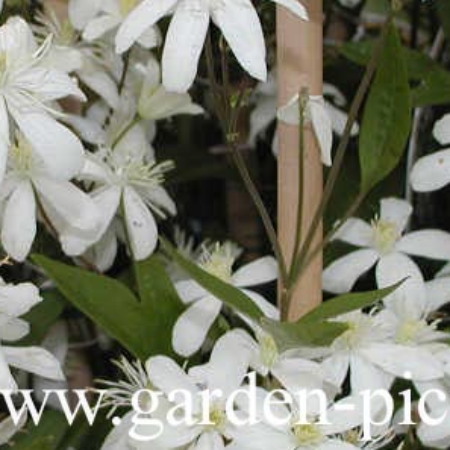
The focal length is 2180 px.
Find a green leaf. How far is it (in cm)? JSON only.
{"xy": [384, 115], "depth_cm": 51.9}
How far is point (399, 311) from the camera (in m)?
0.533
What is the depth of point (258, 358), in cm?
50.9
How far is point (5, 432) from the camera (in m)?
0.524
